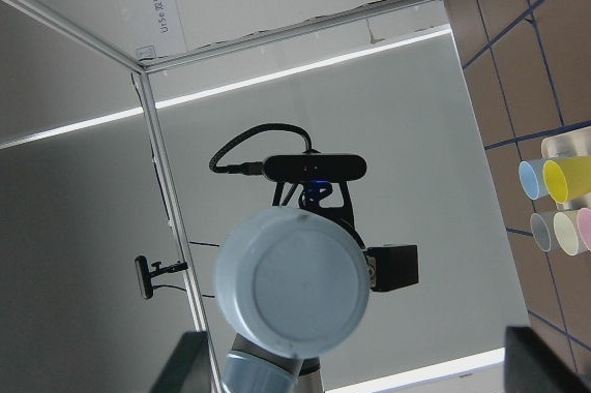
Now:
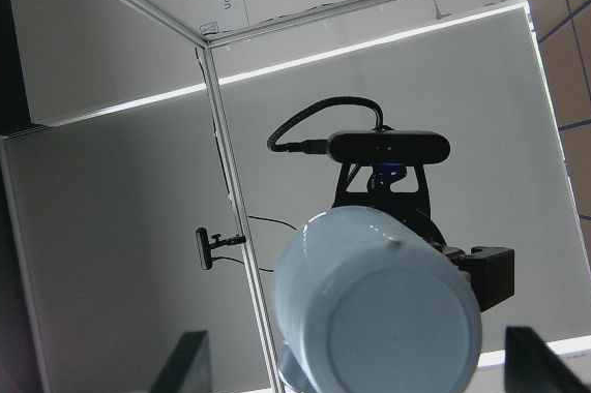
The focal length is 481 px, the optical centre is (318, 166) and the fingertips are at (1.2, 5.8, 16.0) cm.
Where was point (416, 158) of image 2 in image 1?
[340, 176]
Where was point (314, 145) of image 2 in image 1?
[251, 167]
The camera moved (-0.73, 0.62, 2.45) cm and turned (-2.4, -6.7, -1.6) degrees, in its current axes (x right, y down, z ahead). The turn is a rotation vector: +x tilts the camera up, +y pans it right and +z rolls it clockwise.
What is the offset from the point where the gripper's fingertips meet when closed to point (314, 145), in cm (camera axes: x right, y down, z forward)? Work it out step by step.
Match in image 1: (251, 167)
Lens distortion: small
Corrected for the turn = (251, 167) rotated by (2.4, 6.7, 1.6) degrees = (308, 146)
Parallax in x = 308 - 314 = -6 px, too small to triangulate
Depth ≈ 36.5 cm
Right of the camera = (x - centre x) × depth / focal length = (314 - 318) × 36.5 / 481 = -0.3 cm
Down from the camera = (y - centre y) × depth / focal length = (145 - 166) × 36.5 / 481 = -1.6 cm
From the fingertips = (right, down, depth) - fingertips = (-0.3, -1.6, 36.5) - (1.2, 5.8, 16.0) = (-1.5, -7.4, 20.5) cm
If I closed now, would that point be between the fingertips? no
